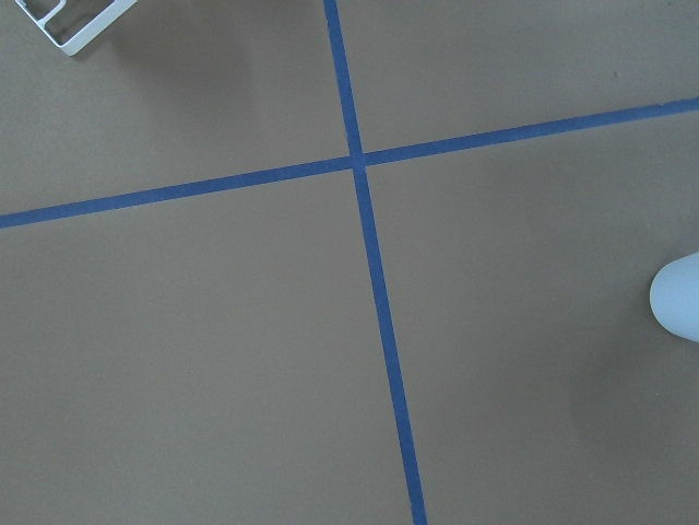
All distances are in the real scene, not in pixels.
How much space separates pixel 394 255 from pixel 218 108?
17.4cm

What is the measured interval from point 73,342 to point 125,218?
0.329 feet

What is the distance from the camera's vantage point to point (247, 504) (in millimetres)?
371

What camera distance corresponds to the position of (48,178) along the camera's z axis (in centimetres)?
38.5

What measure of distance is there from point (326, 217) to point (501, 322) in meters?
0.152

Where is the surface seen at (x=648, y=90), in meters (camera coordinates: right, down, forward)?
(0.226, -0.133, 0.384)

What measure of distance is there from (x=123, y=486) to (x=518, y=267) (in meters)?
0.332

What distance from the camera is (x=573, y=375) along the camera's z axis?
373 millimetres

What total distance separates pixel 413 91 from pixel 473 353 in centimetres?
20.2

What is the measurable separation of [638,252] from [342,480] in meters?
0.276

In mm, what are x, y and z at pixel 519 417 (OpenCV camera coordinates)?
(124, 111, 372)

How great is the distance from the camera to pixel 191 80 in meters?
0.388

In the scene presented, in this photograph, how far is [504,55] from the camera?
38.6cm

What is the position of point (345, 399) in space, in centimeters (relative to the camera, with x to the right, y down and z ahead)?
(-0.3, 9.9, 37.4)

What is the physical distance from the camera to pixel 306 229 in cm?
38.1

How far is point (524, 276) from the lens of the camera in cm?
37.7

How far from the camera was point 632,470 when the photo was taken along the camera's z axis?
14.53 inches

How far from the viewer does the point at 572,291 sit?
1.235 feet
